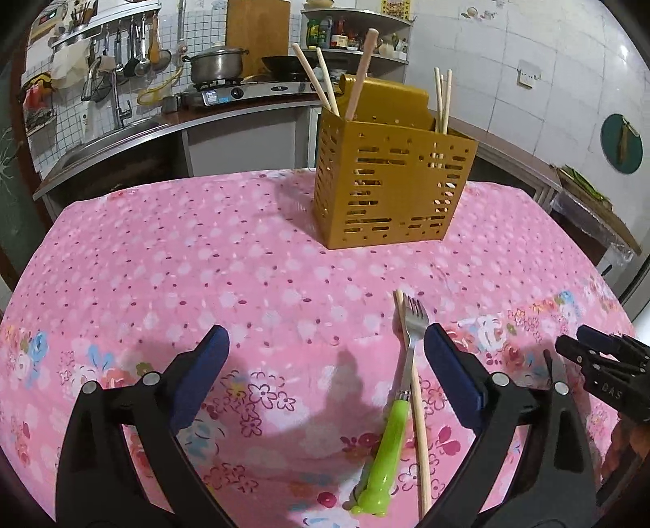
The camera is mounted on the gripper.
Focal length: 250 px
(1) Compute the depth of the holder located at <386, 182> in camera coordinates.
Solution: Approximately 21.5cm.
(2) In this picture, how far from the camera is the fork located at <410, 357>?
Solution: Approximately 16.6cm.
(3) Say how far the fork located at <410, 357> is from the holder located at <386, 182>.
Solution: Approximately 14.9cm.
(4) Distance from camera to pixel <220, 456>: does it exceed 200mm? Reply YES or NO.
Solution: NO.
